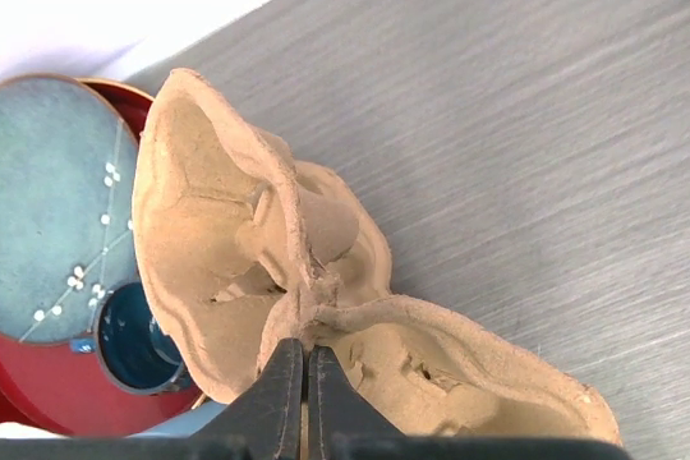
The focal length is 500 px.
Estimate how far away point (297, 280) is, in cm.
14.0
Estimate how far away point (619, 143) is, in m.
0.308
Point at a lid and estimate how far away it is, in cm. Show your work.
Position in the image: (33, 185)
Edge pixels: (31, 341), (37, 75)
Apparent size = √((37 - 31)² + (341 - 75)²) = 266 px
True size ≈ 20.7 cm
Distance from the camera = focal length · true size / apparent size = 500 · 20.7 / 266 = 38.9 cm
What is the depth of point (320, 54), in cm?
36.0
